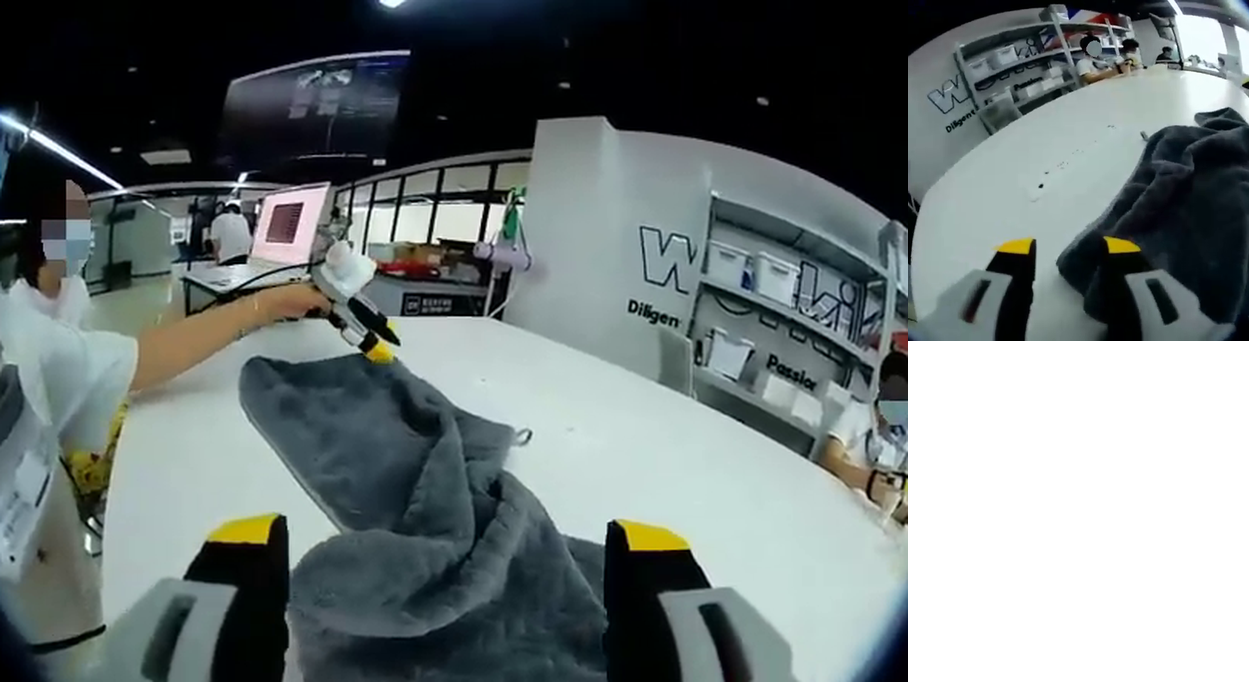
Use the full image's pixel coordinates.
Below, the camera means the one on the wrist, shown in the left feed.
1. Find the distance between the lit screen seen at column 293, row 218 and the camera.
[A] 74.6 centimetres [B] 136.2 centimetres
A
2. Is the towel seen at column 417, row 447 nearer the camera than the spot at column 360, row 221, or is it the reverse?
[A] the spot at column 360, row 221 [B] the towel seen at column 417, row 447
B
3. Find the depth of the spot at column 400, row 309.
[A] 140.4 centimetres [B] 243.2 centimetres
B
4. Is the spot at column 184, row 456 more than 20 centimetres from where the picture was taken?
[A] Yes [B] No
A
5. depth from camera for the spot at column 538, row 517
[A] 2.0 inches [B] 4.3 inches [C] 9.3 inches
C
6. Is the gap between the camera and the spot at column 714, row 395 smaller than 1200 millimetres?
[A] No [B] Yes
A
